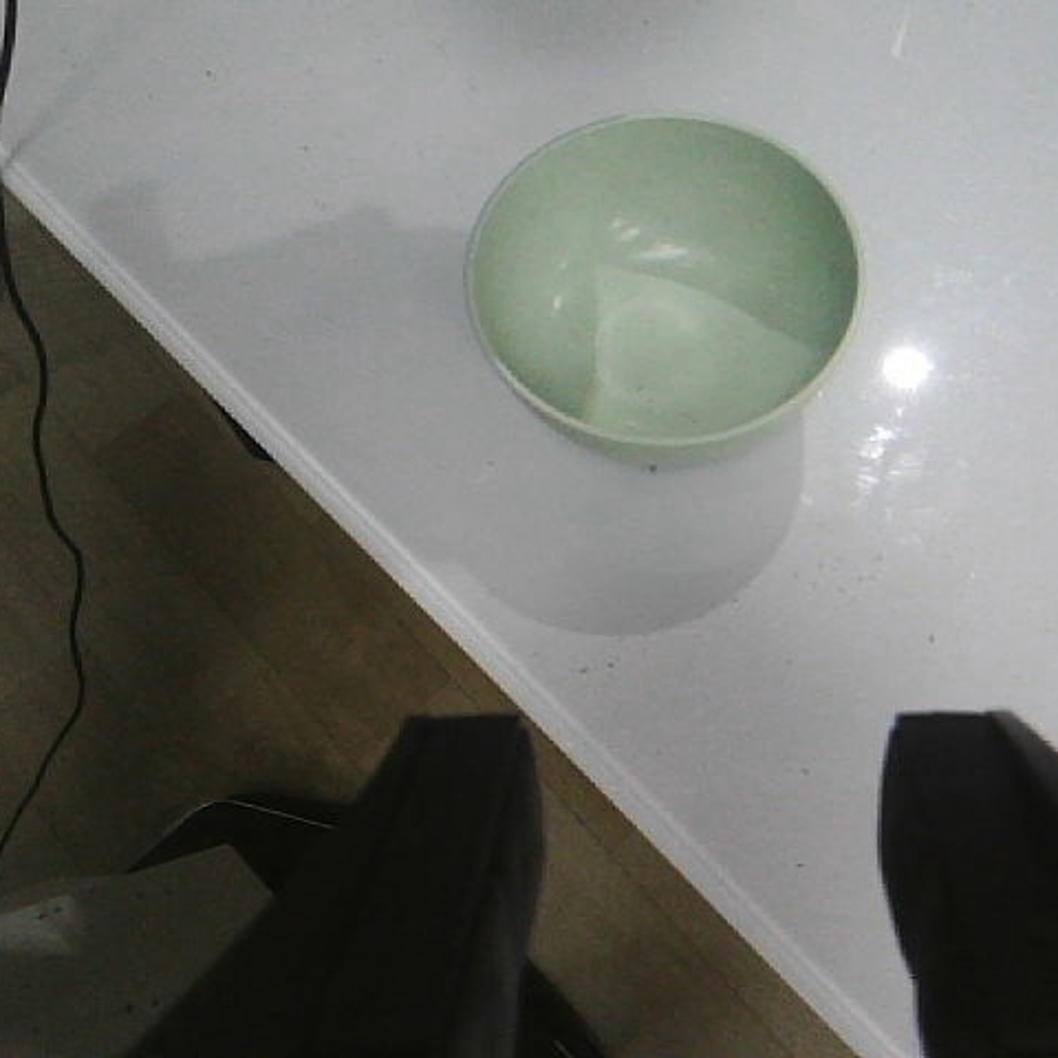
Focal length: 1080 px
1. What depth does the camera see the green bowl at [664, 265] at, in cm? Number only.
43.3
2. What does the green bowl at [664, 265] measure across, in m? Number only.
0.130
